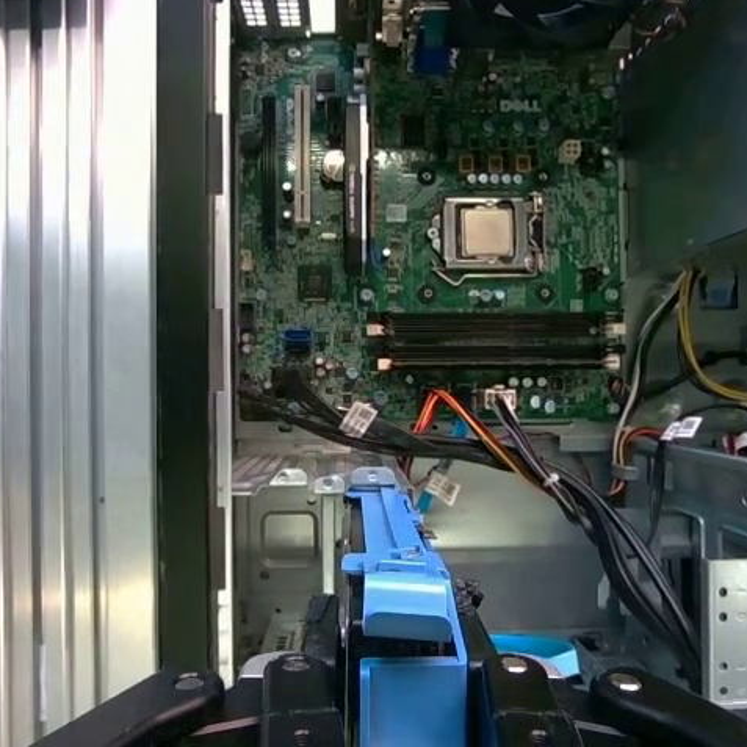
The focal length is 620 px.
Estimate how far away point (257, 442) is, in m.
0.390
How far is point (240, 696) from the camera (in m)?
0.107
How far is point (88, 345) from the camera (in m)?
0.402
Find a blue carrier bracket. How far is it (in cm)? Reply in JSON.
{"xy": [414, 696], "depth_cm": 11.4}
